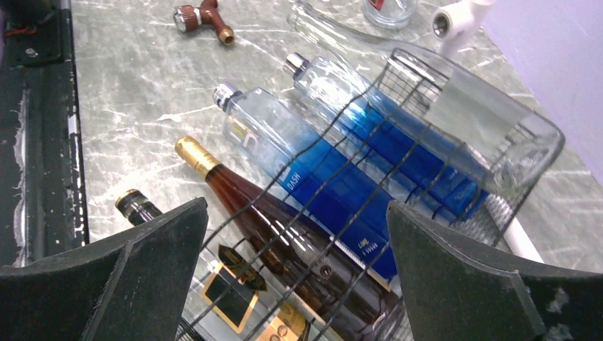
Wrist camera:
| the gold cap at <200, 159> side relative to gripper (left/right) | left |
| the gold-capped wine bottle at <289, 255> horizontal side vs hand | left |
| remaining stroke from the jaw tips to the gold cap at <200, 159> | 167 mm |
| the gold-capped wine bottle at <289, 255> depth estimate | 318 mm |
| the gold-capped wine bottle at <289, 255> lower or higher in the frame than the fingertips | lower |
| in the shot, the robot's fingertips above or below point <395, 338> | above |
